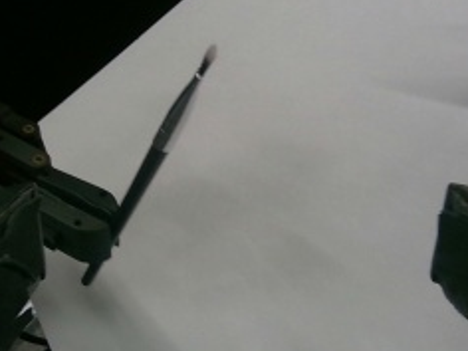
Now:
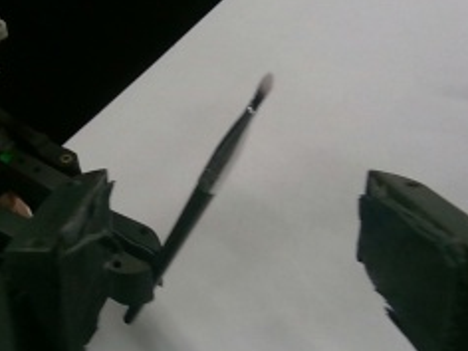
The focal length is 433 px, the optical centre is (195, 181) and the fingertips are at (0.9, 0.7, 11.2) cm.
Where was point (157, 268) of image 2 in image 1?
[114, 228]
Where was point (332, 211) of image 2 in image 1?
[283, 192]
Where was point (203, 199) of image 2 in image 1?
[156, 158]
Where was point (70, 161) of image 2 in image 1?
[32, 131]
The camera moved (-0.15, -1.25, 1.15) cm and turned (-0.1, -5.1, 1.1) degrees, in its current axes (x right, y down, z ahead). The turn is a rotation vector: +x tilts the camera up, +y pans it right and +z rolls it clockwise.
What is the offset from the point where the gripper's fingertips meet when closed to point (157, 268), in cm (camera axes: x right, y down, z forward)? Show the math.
Match in image 1: (114, 228)
Lens distortion: small
Without the rotation = (114, 228) rotated by (0.1, 5.1, -1.1) degrees = (154, 228)
Shift in y = 228 - 268 = -40 px
Pixels from centre = 228 - 181 = 47 px
Depth = (focal length * move down - pixels from centre * move ahead) / shift = (433 * (-1.25) - 47 * 1.15) / (-40) = (-541.25 - 54.05) / (-40) = -595.3 / (-40) = 14.9 cm
Right of the camera = (x - centre x) * depth / focal length = (157 - 195) * 14.9 / 433 = -1.3 cm
Down from the camera = (y - centre y) * depth / focal length = (268 - 181) * 14.9 / 433 = 3.0 cm
Offset = (right, down, depth) - fingertips = (-1.3, 3.0, 14.9) - (0.9, 0.7, 11.2) = (-2.2, 2.3, 3.7) cm
Between the fingers? no
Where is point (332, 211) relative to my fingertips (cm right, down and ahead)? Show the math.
Match in image 1: (283, 192)
Lens distortion: small
Without the rotation = (283, 192) rotated by (0.1, 5.1, -1.1) degrees = (324, 189)
Shift in y = 189 - 211 = -22 px
Pixels from centre = 189 - 181 = 8 px
Depth = (focal length * move down - pixels from centre * move ahead) / shift = (433 * (-1.25) - 8 * 1.15) / (-22) = (-541.25 - 9.2) / (-22) = -550.45 / (-22) = 25.0 cm
Right of the camera = (x - centre x) * depth / focal length = (332 - 195) * 25.0 / 433 = 7.9 cm
Down from the camera = (y - centre y) * depth / focal length = (211 - 181) * 25.0 / 433 = 1.7 cm
Offset = (right, down, depth) - fingertips = (7.9, 1.7, 25.0) - (0.9, 0.7, 11.2) = (7.0, 1.0, 13.8) cm
Between the fingers? no
